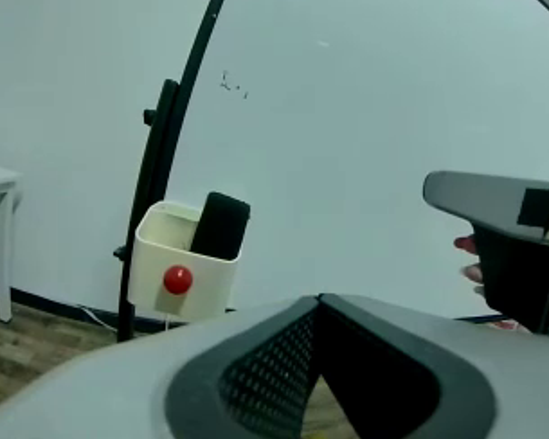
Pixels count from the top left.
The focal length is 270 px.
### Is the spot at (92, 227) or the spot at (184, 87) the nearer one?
That's the spot at (184, 87).

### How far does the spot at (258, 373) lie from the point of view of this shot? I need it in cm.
Close to 7.6 centimetres.

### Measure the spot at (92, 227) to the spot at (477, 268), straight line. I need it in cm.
Somewhere around 145.5 centimetres.

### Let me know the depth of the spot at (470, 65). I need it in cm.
Looks like 39.1 centimetres.

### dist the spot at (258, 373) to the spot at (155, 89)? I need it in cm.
roughly 127.3 centimetres

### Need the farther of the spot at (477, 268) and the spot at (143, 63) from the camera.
The spot at (143, 63) is the more distant one.

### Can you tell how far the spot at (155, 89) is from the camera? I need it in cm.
Its depth is about 106.7 centimetres.

